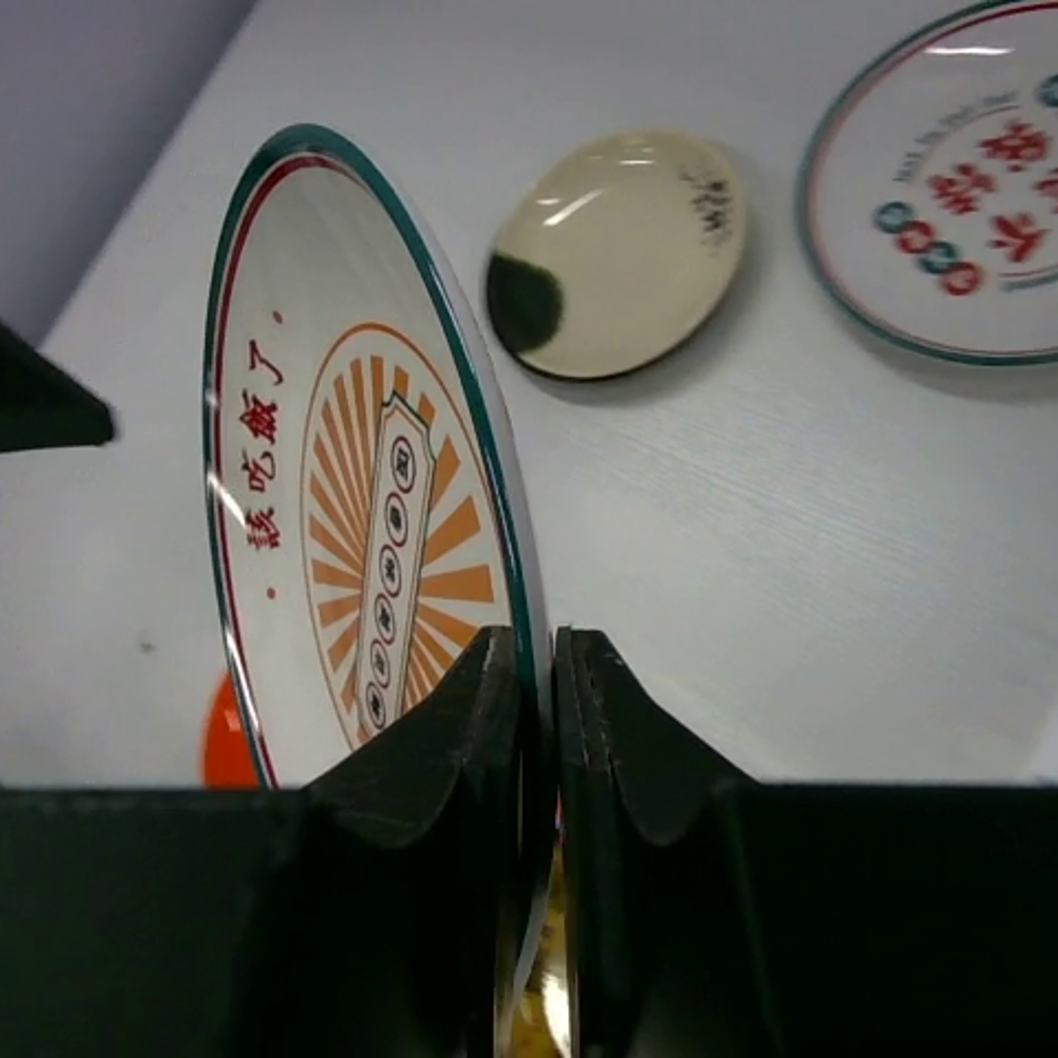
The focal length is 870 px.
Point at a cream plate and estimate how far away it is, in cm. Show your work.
Location: (616, 258)
Edge pixels: (517, 355), (719, 152)
Apparent span = √((719 - 517)² + (355 - 152)²) = 286 px
Physical span ≈ 15.3 cm
Distance from the camera = focal length × physical span / apparent span = 870 × 15.3 / 286 = 46.5 cm
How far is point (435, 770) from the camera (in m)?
0.083
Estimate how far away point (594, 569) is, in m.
0.444
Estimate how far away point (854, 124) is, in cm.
44.5
